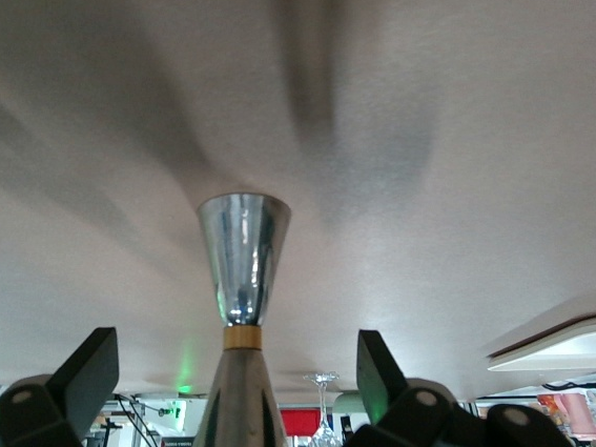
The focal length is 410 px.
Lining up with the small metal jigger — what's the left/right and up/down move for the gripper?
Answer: Move 3mm to the right and 52mm up.
